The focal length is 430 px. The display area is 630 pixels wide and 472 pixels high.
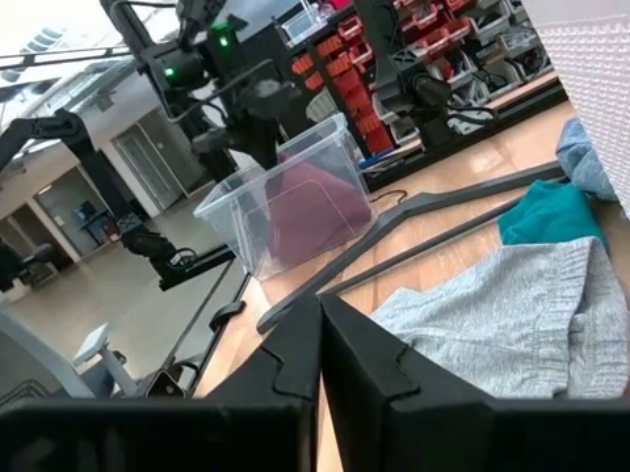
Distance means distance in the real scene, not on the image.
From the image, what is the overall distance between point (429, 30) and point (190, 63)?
2.284m

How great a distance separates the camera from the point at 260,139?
605mm

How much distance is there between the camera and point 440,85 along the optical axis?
0.693 metres

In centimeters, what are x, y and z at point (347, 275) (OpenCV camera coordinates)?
(4.0, 5.2, 55.1)

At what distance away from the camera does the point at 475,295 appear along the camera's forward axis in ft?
1.141

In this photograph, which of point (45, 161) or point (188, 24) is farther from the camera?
point (45, 161)

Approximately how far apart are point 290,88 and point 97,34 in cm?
515.6

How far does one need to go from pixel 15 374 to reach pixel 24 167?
4.087 meters

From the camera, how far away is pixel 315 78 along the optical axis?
336.1 centimetres

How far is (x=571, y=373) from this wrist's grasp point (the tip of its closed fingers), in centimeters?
23.4

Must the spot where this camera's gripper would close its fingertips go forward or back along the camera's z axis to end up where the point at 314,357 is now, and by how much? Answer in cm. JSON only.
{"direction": "back", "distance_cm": 3.9}

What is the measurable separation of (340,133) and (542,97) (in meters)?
0.353

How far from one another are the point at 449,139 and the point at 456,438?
75.3cm

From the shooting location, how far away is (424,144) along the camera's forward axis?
75.3cm

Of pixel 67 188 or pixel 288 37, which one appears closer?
pixel 288 37

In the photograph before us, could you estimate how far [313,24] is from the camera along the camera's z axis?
320.5 centimetres

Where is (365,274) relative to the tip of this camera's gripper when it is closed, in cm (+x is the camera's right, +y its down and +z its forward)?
(5.9, 2.8, 40.7)

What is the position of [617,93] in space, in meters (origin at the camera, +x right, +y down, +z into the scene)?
(0.125, -0.059, 0.187)

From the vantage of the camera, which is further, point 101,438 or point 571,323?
point 571,323

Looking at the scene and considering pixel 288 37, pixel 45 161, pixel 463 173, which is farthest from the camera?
pixel 45 161

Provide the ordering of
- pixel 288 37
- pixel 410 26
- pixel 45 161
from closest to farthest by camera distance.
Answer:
pixel 410 26 → pixel 288 37 → pixel 45 161

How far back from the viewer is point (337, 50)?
3041mm

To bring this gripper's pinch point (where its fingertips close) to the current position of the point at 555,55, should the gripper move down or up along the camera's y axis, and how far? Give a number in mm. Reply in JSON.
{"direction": "up", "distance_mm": 109}

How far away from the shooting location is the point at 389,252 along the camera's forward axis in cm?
55.0

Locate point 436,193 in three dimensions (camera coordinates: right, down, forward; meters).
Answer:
(0.167, -0.059, 0.607)

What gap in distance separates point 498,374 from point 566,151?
256 millimetres

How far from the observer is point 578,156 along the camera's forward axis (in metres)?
0.414
